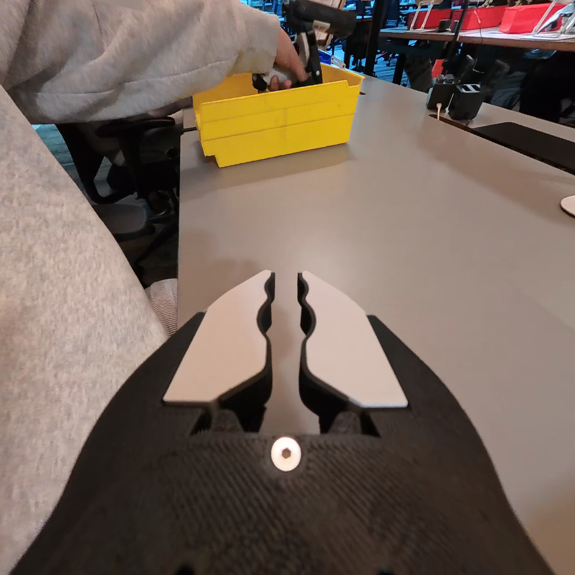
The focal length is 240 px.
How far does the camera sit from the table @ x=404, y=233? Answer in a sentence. The camera sees the table @ x=404, y=233 at a depth of 29.7 cm.
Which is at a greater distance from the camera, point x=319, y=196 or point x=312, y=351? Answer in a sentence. Comparing point x=312, y=351 and point x=319, y=196, the more distant object is point x=319, y=196.
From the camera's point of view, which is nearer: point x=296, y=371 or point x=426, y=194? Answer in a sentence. Between point x=296, y=371 and point x=426, y=194, the one closer to the camera is point x=296, y=371.
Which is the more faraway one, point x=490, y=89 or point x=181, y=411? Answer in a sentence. Comparing how far point x=490, y=89 and point x=181, y=411 are from the camera, the farther is point x=490, y=89.
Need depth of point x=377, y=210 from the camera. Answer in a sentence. The estimated depth of point x=377, y=210 from the camera is 33.4 cm.
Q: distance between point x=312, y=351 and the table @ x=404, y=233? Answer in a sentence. distance from point x=312, y=351 to the table @ x=404, y=233 is roughly 27.1 cm
